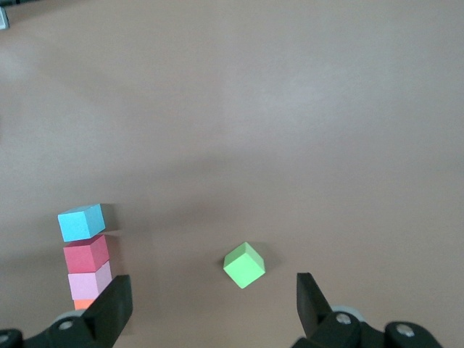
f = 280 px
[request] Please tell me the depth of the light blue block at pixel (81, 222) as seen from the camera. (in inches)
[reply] Approximately 22.3 inches.
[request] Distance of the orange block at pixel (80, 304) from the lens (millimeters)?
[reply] It's 597 millimeters away.
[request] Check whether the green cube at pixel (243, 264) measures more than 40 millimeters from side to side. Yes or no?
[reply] yes
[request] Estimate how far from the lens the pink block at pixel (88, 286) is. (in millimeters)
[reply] Looks like 587 millimeters.
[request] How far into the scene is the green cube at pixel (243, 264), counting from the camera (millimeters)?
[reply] It's 562 millimeters away.
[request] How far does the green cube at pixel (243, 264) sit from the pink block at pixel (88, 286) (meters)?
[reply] That's roughly 0.333 meters.
